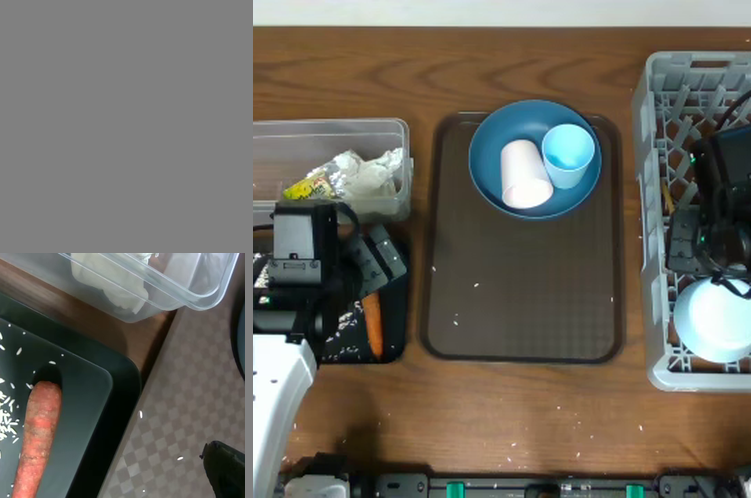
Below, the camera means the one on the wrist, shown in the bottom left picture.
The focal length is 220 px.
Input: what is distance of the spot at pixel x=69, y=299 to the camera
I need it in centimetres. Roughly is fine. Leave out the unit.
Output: 20
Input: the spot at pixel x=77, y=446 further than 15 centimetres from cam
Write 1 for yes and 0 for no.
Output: 1
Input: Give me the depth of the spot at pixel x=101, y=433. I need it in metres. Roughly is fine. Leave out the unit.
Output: 0.20
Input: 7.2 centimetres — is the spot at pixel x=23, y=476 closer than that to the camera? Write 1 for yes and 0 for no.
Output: 0
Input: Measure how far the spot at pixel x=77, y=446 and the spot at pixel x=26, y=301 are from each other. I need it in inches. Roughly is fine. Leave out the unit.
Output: 6
